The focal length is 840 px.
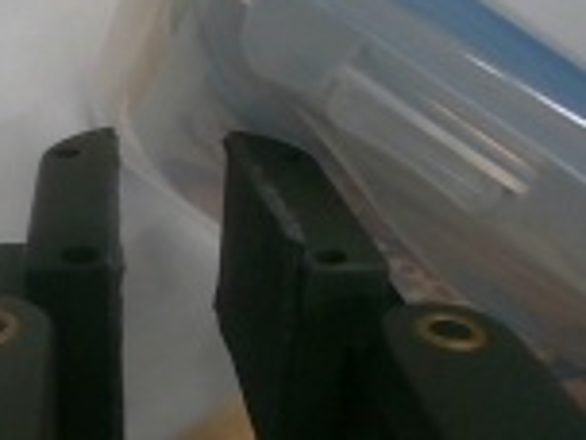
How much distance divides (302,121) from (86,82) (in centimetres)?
5.1

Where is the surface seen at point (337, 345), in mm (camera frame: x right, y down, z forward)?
(4, 12, 82)

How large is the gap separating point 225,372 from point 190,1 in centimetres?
6.4

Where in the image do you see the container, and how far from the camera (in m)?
(533, 52), 0.089 m

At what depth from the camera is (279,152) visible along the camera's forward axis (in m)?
0.101

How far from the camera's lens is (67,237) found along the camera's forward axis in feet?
0.265

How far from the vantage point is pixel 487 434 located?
2.57 inches

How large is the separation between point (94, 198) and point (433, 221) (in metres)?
0.041

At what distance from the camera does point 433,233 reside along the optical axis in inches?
4.16

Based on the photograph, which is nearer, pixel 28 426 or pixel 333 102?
pixel 28 426

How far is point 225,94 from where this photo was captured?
10.4 centimetres

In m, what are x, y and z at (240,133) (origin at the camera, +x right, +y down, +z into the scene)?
(-0.007, -0.011, 0.105)

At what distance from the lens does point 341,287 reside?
80 mm

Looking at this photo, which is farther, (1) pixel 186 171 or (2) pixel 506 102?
(1) pixel 186 171

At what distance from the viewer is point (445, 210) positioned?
0.102 metres

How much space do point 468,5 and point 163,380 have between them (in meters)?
0.075

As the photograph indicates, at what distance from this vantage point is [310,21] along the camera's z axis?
0.091 meters
